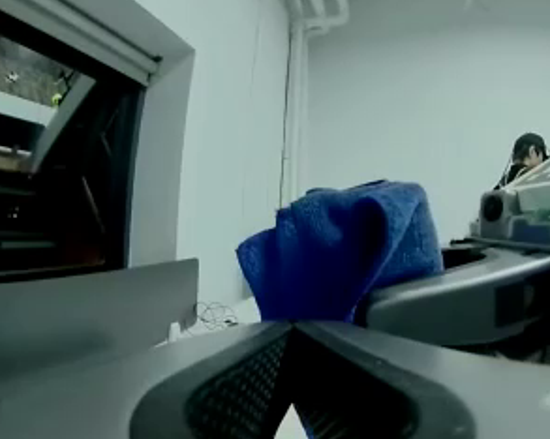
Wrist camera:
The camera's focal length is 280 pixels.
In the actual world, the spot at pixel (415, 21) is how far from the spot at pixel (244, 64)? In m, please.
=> around 1.62 metres
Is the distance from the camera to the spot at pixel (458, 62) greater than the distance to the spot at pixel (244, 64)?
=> yes
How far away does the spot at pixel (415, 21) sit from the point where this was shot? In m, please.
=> around 1.83 metres
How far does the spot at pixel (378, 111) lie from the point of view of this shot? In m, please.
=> around 1.97 metres
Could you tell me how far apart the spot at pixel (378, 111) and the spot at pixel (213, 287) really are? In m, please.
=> around 1.71 metres
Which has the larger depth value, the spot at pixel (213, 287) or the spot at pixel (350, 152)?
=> the spot at pixel (350, 152)
